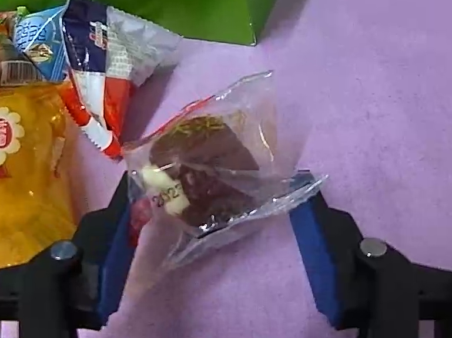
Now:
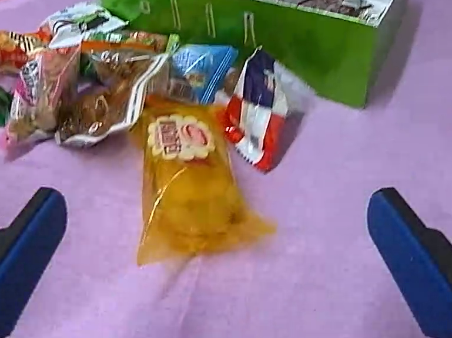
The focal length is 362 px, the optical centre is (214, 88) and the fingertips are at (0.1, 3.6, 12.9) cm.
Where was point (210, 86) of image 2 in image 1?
[59, 58]
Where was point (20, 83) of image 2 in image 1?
out of view
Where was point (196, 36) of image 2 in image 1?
[51, 1]
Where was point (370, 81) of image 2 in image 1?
[256, 4]
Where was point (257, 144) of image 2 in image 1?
[101, 123]
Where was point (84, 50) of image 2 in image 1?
out of view
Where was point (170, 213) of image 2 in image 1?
out of view
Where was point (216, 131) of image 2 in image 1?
[38, 120]
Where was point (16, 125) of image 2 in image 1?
out of view
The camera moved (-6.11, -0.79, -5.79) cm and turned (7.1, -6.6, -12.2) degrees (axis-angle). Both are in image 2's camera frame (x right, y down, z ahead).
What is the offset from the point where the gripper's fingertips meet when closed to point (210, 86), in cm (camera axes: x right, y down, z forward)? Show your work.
Match in image 1: (59, 58)
Lens distortion: too large to triangulate
Depth by eye ~ 26.4 cm
Right of the camera = (x - centre x) * depth / focal length = (210 - 214) * 26.4 / 362 = -0.3 cm
Down from the camera = (y - centre y) * depth / focal length = (86 - 88) * 26.4 / 362 = -0.1 cm
Offset = (right, down, depth) - fingertips = (-0.3, -0.1, 26.4) - (0.1, 3.6, 12.9) = (-0.4, -3.7, 13.5) cm
Is that point where the fingertips would close? no
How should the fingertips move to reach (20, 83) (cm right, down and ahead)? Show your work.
Match in image 1: out of view, so can't triangulate
Depth by eye ~ 24.4 cm
Right of the camera ~ -14.6 cm
Down from the camera ~ -0.4 cm
Offset = (right, down, depth) - fingertips = (-14.6, -0.4, 24.4) - (0.1, 3.6, 12.9) = (-14.7, -4.0, 11.5) cm
Is that point where the fingertips would close? no
